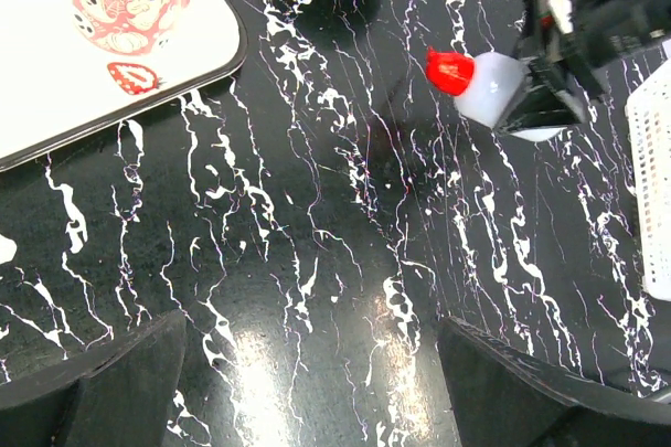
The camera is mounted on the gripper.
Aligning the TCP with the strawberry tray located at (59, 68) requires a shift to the left.
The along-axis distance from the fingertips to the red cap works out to 30.8 centimetres.
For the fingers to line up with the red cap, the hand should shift 12.0 centimetres right.
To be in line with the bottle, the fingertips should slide 15.0 centimetres right.
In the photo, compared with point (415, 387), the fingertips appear higher.
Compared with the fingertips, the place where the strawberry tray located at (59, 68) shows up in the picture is higher.
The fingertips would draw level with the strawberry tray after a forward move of 24.4 centimetres.
